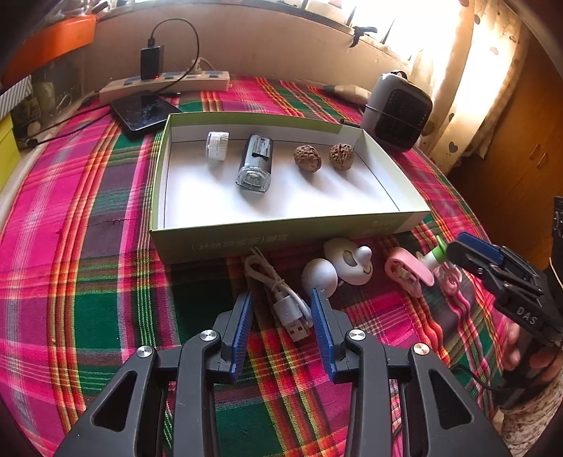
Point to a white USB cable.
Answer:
(287,306)

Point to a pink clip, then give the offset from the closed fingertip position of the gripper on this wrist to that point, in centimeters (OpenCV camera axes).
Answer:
[408,274], offset (10.5, -0.5, 2.6)

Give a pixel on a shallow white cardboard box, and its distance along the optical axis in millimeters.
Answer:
(382,154), 233 millimeters

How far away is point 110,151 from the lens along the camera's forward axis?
0.547 feet

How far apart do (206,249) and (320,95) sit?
0.50 m

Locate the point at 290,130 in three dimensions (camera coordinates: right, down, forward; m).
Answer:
(0.010, -0.125, 0.229)

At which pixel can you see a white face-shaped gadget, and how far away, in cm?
(347, 261), 13.4 cm

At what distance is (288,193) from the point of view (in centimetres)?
18.8

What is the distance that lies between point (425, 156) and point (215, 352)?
1.832 ft

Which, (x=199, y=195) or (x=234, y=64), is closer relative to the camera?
(x=199, y=195)

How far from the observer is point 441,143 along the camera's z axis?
2.240 ft

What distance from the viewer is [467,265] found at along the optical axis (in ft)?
0.42

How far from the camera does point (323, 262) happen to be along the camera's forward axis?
0.13 m

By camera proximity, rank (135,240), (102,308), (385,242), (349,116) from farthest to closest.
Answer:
(349,116)
(385,242)
(135,240)
(102,308)

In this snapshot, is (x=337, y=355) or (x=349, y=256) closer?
(x=337, y=355)

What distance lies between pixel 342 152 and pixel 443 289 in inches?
7.26

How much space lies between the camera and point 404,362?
0.06 m

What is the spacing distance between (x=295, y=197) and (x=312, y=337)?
0.387 ft

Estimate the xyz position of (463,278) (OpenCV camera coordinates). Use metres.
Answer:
(0.227, 0.049, 0.197)

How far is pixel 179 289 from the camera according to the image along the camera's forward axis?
0.12 m

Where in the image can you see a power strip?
[165,81]

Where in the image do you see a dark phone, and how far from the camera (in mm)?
[144, 112], 209 mm

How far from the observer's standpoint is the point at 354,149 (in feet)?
0.91
